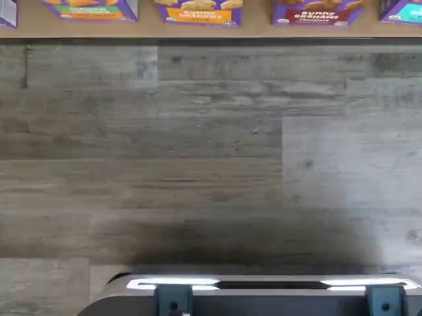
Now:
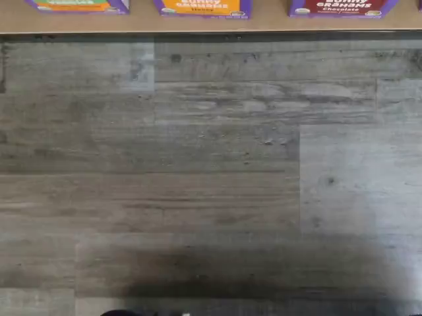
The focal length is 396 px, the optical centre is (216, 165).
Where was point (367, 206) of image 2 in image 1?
[338, 185]
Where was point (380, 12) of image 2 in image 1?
[346, 22]
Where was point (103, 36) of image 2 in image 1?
[114, 40]
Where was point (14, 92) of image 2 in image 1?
[35, 88]
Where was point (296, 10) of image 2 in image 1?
[277, 21]
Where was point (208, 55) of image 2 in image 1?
[204, 57]
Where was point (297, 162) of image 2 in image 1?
[280, 149]
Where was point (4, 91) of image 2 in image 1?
[26, 87]
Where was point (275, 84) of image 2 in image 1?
[261, 82]
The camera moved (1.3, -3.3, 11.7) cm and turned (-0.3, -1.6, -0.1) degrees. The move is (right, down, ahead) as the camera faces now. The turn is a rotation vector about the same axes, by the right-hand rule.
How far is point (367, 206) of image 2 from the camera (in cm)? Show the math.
Match in image 1: (338, 185)
Lens distortion: small
Corrected for the turn = (338, 185) rotated by (0.3, 1.6, 0.1) degrees = (350, 183)
Disparity in y = 183 - 206 = -23 px
Pixels from centre = 183 - 165 = 18 px
Depth = (focal length × move down - pixels from centre × move ahead) / disparity = (396 × (-3.3) - 18 × 11.7) / (-23) = (-1306.8 - 210.6) / (-23) = -1517.4 / (-23) = 66.0 cm
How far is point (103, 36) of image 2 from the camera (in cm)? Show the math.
Match in image 1: (114, 40)
Lens distortion: small
Corrected for the turn = (114, 40) rotated by (0.3, 1.6, 0.1) degrees = (126, 38)
Disparity in x = 126 - 103 = 23 px
Pixels from centre = 126 - 216 = -90 px
Depth = (focal length × move right - pixels from centre × move ahead) / disparity = (396 × 1.3 - (-90) × 11.7) / 23 = (514.8 - (-1053)) / 23 = 1567.8 / 23 = 68.2 cm
